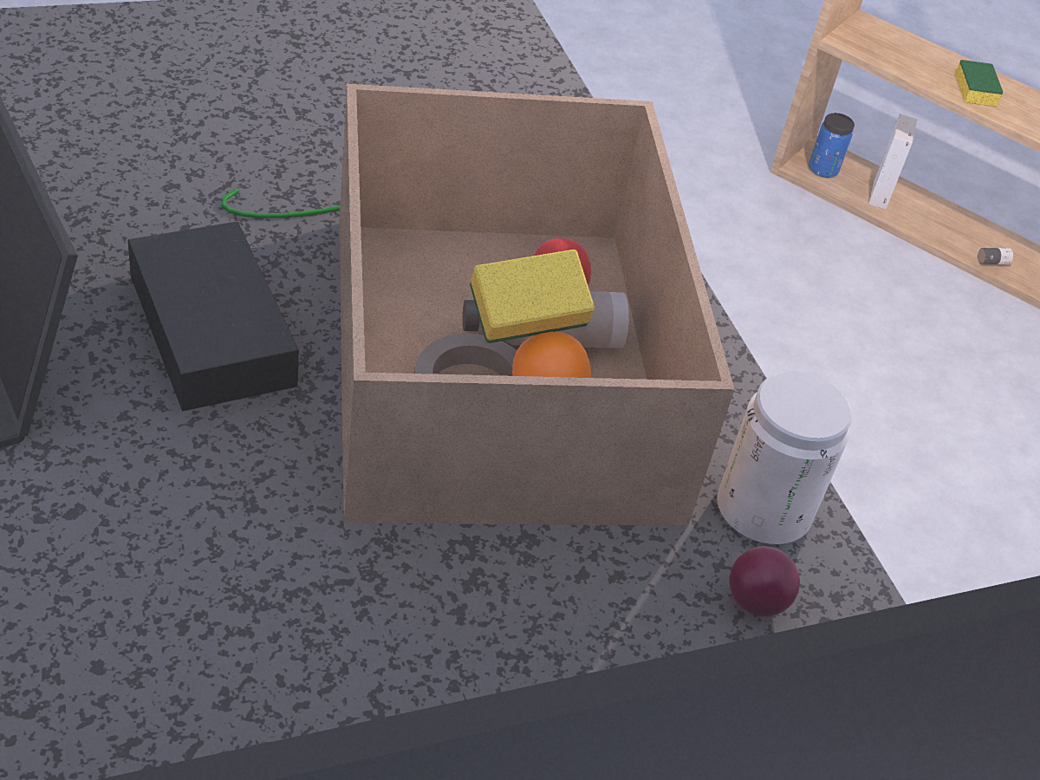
How far is pixel (889, 315) from where the picture was taken? Give it in metres. Its depth is about 2.76 meters.
Tell me the distance from the viewpoint to the ball at (764, 581). Give it in metres. Maybe 1.14 meters.
How far off is pixel (241, 141) from whoever took this picture? Give it in metres. That's 1.55 meters.
I'd like the distance from the camera to the box at (212, 315). Give it in metres. The depth is 1.28 meters.
How far apart are the ball at (764, 581) and the box at (212, 315) in real space, point to point? Give it in metres. My estimate is 0.54 meters.
Depth estimate for the jar at (784, 457), please. Give it in metres. Looks like 1.16 meters.
